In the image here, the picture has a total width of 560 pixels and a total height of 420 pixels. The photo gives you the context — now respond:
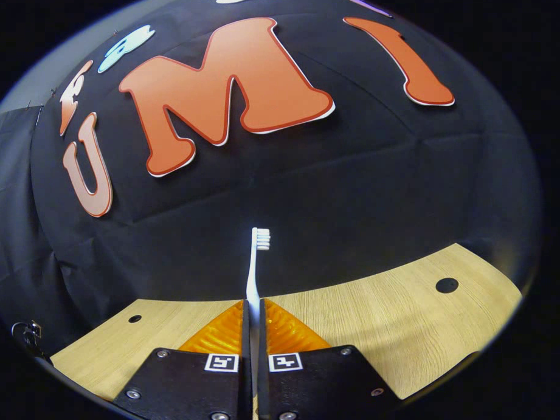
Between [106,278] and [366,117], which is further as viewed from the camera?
[106,278]

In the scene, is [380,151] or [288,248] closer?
[380,151]

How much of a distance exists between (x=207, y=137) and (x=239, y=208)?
162 mm

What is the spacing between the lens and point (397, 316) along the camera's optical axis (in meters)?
0.241

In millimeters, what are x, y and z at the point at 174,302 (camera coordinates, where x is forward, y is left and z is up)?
(485, 324, -334)

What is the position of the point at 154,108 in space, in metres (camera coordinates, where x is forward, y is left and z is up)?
(0.280, 0.239, 0.238)

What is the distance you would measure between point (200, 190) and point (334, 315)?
37.3cm

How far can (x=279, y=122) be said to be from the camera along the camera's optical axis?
295 mm

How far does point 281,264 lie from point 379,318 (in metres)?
0.239

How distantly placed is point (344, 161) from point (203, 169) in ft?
0.829

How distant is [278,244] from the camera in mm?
382

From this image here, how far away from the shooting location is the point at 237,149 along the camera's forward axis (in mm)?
316

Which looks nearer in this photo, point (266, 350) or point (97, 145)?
point (266, 350)

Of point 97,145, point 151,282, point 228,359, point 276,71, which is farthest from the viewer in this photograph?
point 151,282

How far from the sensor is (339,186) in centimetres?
33.4

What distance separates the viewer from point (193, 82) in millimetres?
263

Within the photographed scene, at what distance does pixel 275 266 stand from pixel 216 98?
394mm

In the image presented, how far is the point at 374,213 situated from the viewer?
1.142 ft

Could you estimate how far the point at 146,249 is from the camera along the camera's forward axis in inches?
16.24

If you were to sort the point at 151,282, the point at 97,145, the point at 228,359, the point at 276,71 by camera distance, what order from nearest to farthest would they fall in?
the point at 228,359
the point at 276,71
the point at 97,145
the point at 151,282

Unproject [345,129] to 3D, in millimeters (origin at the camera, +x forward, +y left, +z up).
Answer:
(296, -116, 154)

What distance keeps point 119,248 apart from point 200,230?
320 millimetres

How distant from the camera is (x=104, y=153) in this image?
0.314m
